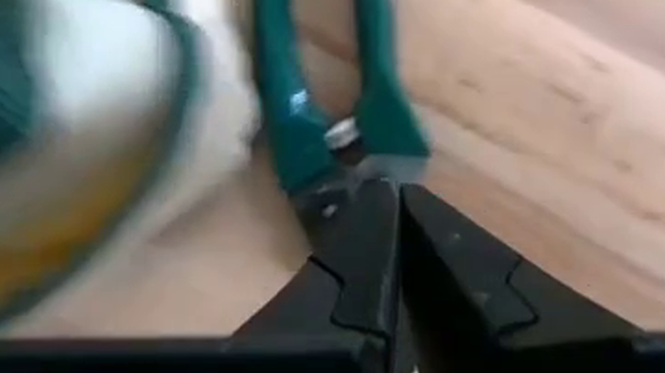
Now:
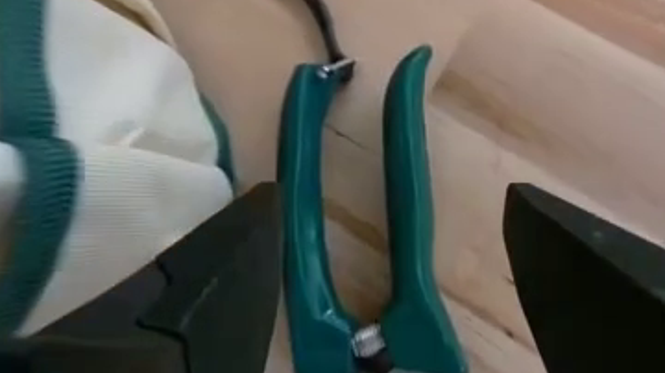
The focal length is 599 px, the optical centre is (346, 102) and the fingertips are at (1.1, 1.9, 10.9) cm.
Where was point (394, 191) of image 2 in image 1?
out of view
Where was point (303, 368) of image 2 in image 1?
[283, 164]
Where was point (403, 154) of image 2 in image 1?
out of view
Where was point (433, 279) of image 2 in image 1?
[398, 72]
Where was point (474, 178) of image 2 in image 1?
out of view
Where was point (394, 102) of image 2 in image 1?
out of view
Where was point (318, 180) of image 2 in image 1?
out of view
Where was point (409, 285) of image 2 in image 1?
[378, 75]
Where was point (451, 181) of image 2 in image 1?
out of view
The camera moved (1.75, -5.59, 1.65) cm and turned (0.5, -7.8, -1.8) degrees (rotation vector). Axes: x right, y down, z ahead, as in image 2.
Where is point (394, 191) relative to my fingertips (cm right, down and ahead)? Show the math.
Match in image 1: out of view, so can't triangulate
Depth by eye ≈ 17.1 cm
Right of the camera = (x − centre x) × depth / focal length = (394 − 346) × 17.1 / 599 = 1.4 cm
Down from the camera = (y − centre y) × depth / focal length = (191 − 102) × 17.1 / 599 = 2.5 cm
From the fingertips = (right, down, depth) − fingertips = (1.4, 2.5, 17.1) − (1.1, 1.9, 10.9) = (0.3, 0.6, 6.2) cm
If I closed now, would that point be between the fingertips? no
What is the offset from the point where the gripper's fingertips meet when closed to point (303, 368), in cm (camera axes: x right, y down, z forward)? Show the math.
Match in image 1: (283, 164)
Lens distortion: small
With the camera's turn undone = (283, 164) rotated by (-0.5, 7.8, 1.8) degrees = (363, 168)
Disparity in y = 168 − 368 = -200 px
Pixels from centre = 168 − 102 = 66 px
Depth = (focal length × move down − pixels from centre × move ahead) / disparity = (599 × (-5.59) − 66 × 1.65) / (-200) = (-3348.41 − 108.9) / (-200) = -3457.31 / (-200) = 17.3 cm
Right of the camera = (x − centre x) × depth / focal length = (303 − 346) × 17.3 / 599 = -1.2 cm
Down from the camera = (y − centre y) × depth / focal length = (368 − 102) × 17.3 / 599 = 7.7 cm
From the fingertips = (right, down, depth) − fingertips = (-1.2, 7.7, 17.3) − (1.1, 1.9, 10.9) = (-2.3, 5.8, 6.4) cm
If I closed now, would that point be between the fingertips? no
